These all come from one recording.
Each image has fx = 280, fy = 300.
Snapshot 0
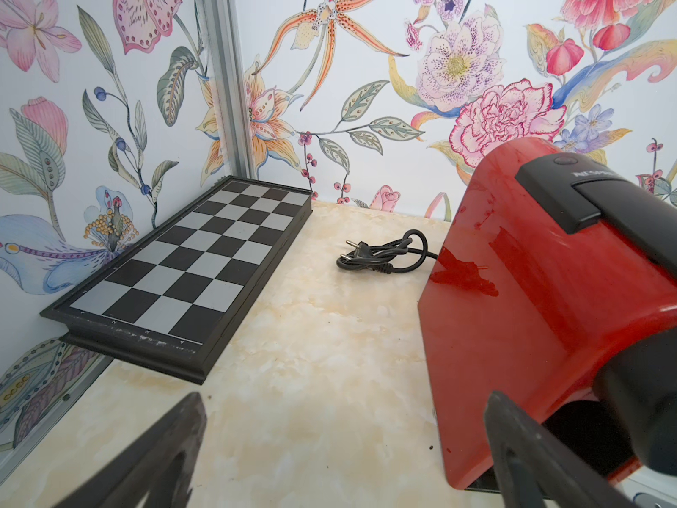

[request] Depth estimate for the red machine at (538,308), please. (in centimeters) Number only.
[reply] 14.9
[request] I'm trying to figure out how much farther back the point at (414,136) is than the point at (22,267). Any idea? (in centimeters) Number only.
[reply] 21.2
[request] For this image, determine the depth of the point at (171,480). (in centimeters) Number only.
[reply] 8.2
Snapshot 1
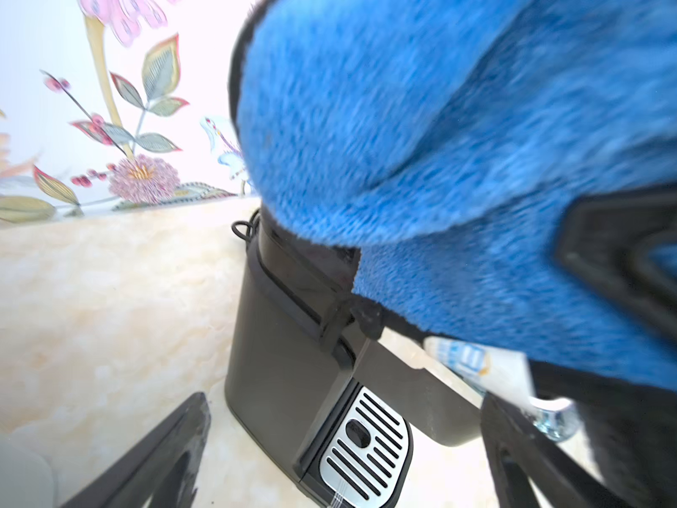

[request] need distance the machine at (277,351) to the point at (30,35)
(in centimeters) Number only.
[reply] 38.8
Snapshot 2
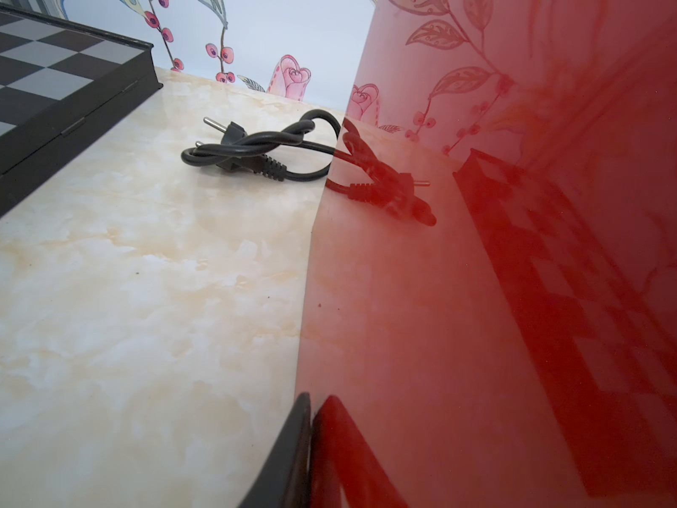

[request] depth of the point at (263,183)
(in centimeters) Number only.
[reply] 25.2
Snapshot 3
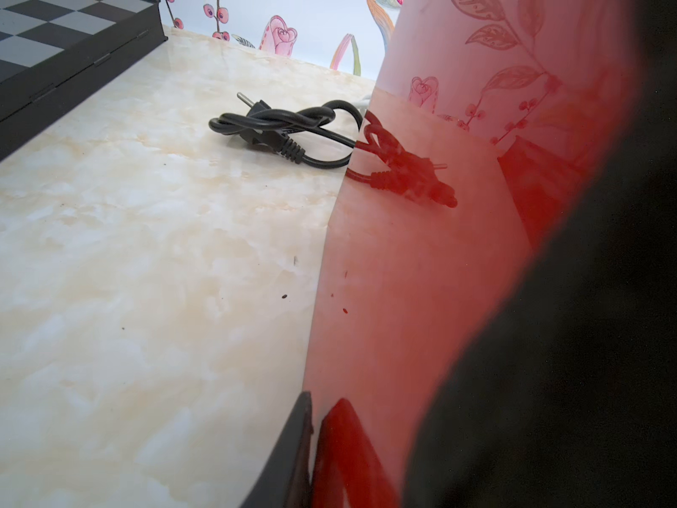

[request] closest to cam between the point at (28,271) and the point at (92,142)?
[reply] point at (28,271)
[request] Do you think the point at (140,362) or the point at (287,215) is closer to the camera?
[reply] point at (140,362)
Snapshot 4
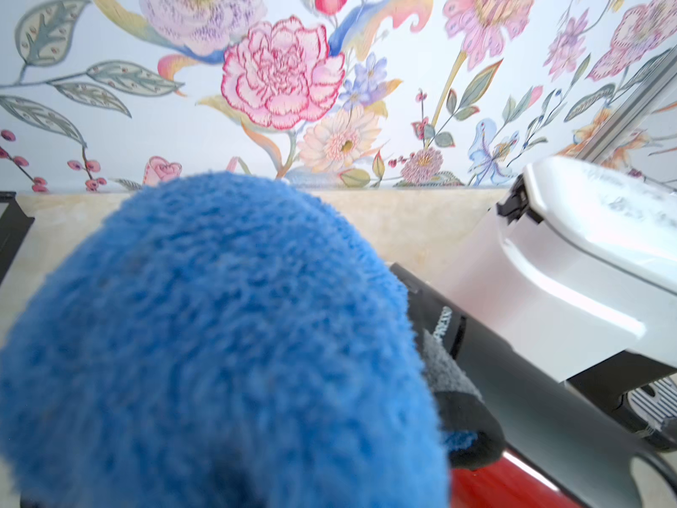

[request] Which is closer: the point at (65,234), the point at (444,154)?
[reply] point at (65,234)
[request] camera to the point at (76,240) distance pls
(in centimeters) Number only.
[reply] 33.8
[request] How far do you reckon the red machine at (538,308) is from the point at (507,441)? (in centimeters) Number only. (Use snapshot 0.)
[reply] 9.0
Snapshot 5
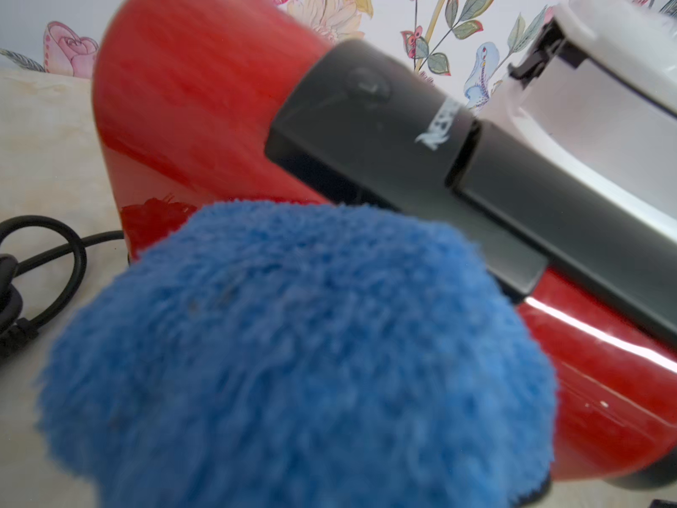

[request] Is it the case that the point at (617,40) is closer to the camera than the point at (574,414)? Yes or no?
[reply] no
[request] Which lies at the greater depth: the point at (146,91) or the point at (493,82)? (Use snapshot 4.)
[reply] point at (493,82)
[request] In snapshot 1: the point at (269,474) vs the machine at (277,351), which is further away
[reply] point at (269,474)
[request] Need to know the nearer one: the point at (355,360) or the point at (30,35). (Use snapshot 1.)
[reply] point at (355,360)
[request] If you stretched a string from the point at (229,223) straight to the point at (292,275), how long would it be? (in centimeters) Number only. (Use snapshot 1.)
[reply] 34.9
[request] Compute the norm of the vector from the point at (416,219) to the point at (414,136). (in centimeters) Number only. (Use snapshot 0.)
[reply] 13.2
